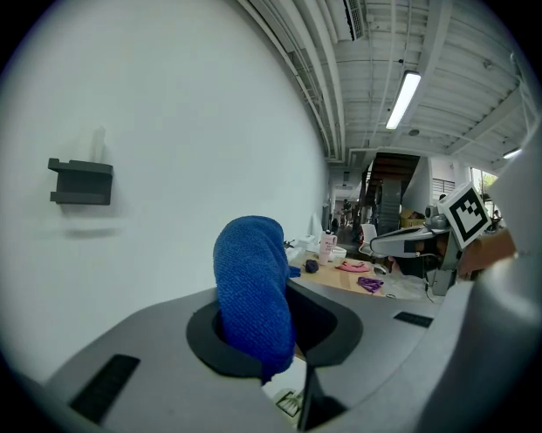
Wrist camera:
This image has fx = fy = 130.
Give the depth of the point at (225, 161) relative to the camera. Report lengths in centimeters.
54 centimeters
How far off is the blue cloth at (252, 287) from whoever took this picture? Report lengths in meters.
0.07 meters
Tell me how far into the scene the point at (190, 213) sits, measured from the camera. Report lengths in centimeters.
44 centimeters
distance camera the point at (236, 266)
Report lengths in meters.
0.07 meters
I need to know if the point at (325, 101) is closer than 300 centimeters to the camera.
yes
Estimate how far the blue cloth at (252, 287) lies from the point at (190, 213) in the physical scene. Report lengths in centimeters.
47 centimeters
